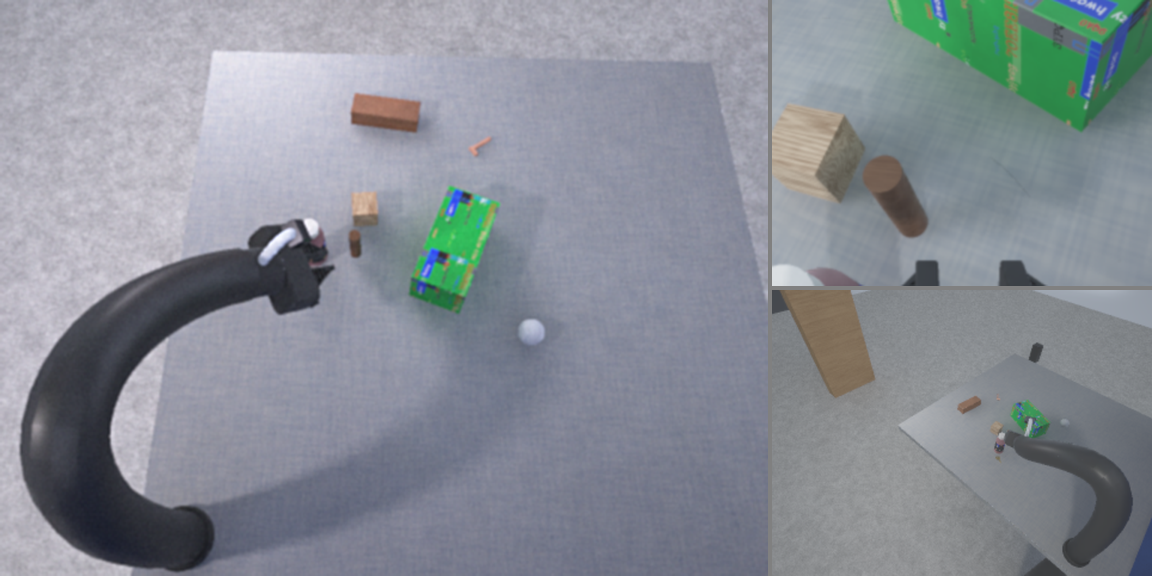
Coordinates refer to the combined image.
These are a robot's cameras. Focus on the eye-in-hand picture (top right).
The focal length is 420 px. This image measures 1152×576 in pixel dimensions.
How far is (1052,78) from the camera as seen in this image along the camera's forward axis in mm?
260

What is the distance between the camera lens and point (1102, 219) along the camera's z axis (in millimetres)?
253

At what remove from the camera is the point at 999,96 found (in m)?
0.305

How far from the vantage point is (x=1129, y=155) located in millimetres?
272

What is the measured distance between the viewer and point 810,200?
0.915 feet

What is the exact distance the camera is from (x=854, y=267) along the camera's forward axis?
0.828 ft

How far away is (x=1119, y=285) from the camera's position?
23.5 centimetres

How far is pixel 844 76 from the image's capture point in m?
0.333
